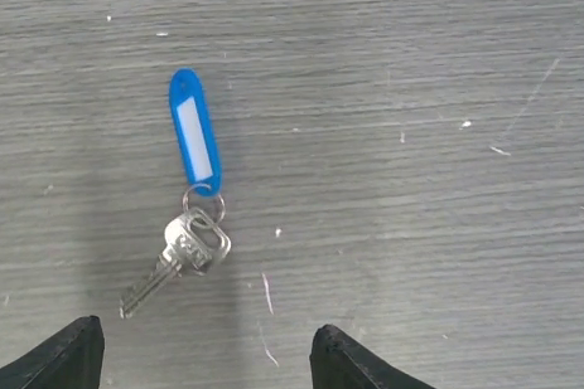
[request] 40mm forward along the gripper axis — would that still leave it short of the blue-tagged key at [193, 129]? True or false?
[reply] True
